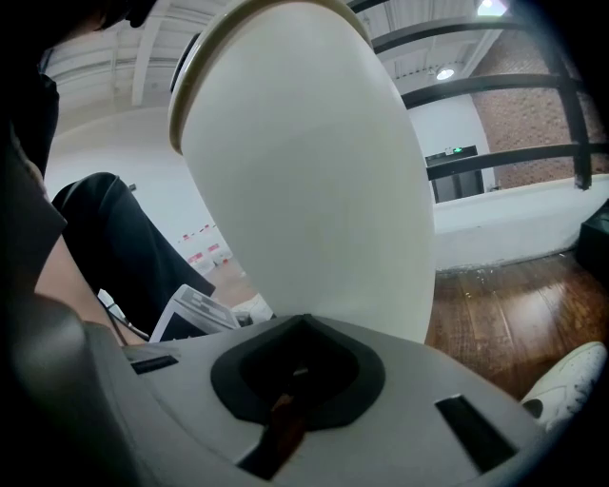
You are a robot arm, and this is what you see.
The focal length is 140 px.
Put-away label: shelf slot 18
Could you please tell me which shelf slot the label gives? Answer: Slot 18
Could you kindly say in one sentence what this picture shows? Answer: It is a wide-angle indoor view from a gripper camera, with a big off-white object close in front of it and dark railings to the right.
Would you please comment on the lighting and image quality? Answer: Indoor lighting, fisheye distortion, dark corners, slightly soft
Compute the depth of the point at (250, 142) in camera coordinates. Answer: around 2.8 inches
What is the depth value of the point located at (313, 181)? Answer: around 3.1 inches
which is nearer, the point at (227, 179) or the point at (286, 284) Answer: the point at (227, 179)
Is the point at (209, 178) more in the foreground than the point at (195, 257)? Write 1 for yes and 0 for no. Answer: 1
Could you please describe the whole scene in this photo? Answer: A large, smooth off-white object with a rounded shape fills the middle of the view, just beyond a grey gripper part with a dark opening. Dark railings and a wood-look floor are on the right, with part of a white shoe at the edge. Someone in dark clothing is partly visible on the left, under a white ceiling with beams.
